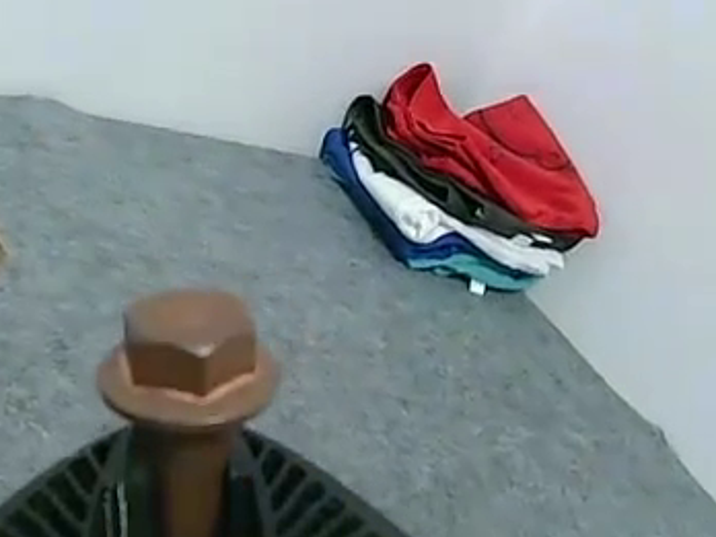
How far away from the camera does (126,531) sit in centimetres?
11.2

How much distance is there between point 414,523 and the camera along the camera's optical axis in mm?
421

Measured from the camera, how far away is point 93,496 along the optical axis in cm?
10.9

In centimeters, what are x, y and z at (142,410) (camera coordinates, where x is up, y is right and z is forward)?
(-1.7, -2.6, 10.9)

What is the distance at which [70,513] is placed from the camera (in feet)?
0.342

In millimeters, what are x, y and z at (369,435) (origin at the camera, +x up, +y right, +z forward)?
(-77, 5, 434)

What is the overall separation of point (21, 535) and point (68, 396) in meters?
0.225

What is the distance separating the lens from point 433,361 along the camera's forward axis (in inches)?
20.42

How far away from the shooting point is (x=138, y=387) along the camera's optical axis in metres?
0.111

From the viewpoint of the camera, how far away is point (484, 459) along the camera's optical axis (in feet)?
1.627

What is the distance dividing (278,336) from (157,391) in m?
0.316

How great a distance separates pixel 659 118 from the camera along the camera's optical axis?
26.78 inches

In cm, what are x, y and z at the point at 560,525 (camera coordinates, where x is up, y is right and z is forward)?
(-13.6, 10.5, 51.1)

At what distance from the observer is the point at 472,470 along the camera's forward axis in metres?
0.482
